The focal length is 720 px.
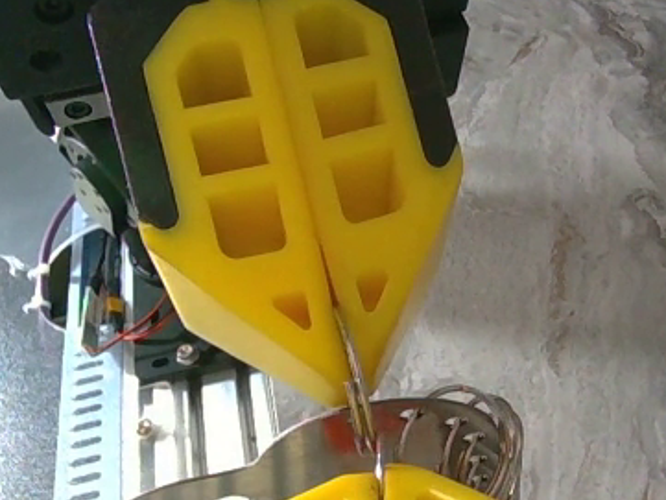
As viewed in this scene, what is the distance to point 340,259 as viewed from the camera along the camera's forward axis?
109mm

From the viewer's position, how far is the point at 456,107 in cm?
57.7

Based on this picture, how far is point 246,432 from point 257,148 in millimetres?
336

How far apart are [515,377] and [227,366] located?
0.175 meters

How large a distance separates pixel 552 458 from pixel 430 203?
12.49 inches

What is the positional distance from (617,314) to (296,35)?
1.232 ft

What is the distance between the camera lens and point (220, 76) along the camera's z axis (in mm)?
118

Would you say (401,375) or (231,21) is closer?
(231,21)

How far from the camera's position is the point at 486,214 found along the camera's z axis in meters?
0.501

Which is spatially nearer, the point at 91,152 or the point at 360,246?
the point at 360,246

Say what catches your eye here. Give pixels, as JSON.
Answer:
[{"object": "keyring", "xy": [471, 428]}]

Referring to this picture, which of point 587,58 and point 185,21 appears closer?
point 185,21

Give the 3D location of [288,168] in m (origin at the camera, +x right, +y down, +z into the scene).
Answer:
(-0.007, -0.012, 0.111)

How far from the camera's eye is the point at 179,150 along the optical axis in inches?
4.31

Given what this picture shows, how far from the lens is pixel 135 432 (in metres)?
0.436

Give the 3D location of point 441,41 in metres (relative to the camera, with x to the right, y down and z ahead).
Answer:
(0.026, -0.049, 0.167)

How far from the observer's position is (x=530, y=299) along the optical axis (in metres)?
0.451

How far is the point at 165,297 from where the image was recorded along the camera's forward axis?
1.585ft
